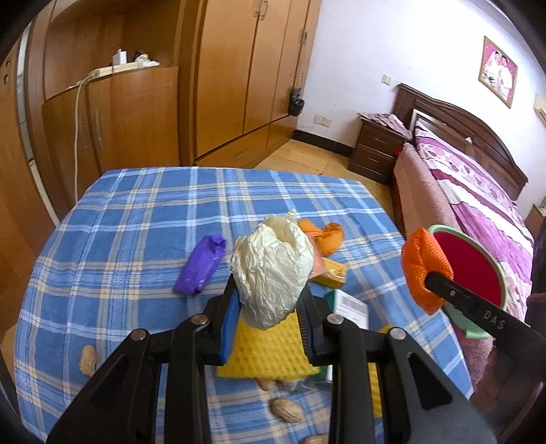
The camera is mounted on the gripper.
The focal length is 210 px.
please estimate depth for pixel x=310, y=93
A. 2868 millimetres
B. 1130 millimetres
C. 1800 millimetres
C

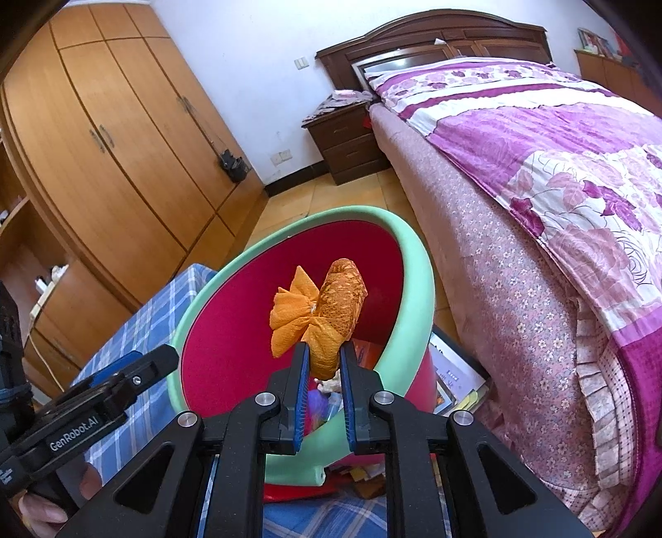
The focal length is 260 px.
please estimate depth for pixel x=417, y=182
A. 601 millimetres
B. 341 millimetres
A

